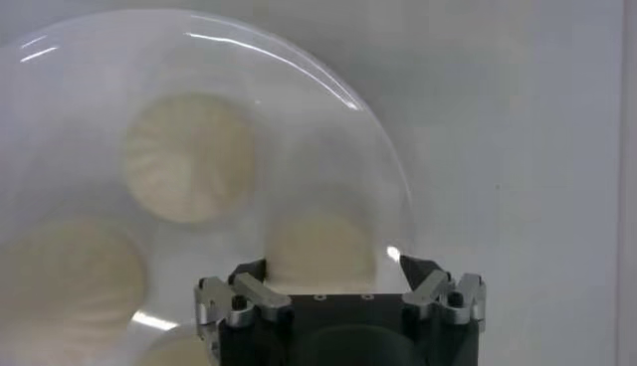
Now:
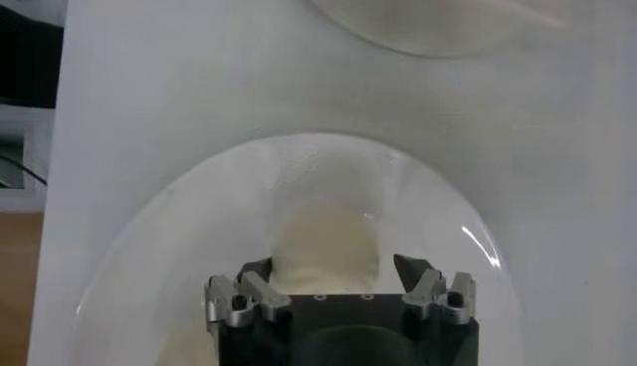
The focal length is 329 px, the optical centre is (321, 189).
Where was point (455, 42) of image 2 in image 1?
out of view
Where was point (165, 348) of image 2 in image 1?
[2, 265]
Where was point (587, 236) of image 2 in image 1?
[496, 137]
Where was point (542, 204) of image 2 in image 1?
[447, 103]
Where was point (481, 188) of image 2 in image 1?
[378, 85]
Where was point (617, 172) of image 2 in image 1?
[527, 70]
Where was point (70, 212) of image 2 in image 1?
out of view
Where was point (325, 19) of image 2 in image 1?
out of view
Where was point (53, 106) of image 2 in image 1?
out of view
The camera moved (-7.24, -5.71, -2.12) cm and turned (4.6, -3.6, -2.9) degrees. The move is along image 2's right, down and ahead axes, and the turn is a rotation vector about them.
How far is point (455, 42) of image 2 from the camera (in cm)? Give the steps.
Match in image 1: out of view, so can't triangulate
Depth by eye ≈ 27.8 cm
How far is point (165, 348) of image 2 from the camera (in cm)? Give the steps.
Match in image 1: (2, 265)
Lens distortion: small
Without the rotation = (2, 265) rotated by (-4.6, 3.6, 2.9) degrees = (30, 273)
Disparity in x = 30 - 165 = -135 px
Pixels from centre = 30 - 321 = -291 px
Depth = (focal length * move right - pixels from centre * move ahead) / disparity = (329 * (-7.24) - (-291) * (-2.12)) / (-135) = (-2381.96 - 616.92) / (-135) = -2998.88 / (-135) = 22.2 cm
